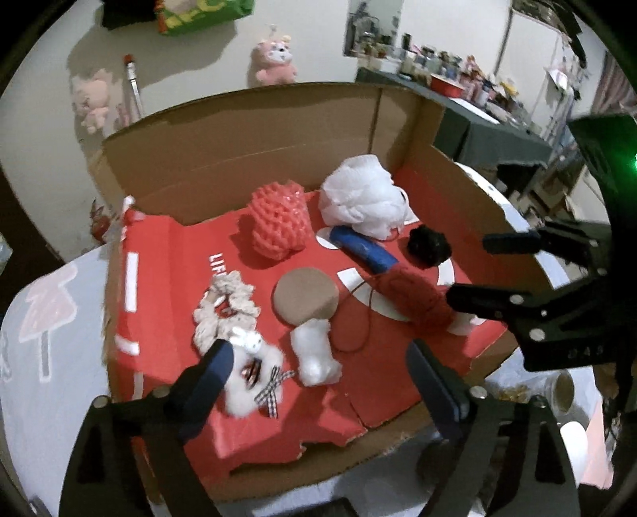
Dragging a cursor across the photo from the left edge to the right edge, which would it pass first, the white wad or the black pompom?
The white wad.
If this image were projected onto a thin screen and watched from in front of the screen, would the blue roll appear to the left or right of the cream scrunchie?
Right.
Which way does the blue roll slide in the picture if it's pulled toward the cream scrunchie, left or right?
Left.
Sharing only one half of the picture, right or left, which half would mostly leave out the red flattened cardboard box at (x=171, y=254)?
Right.
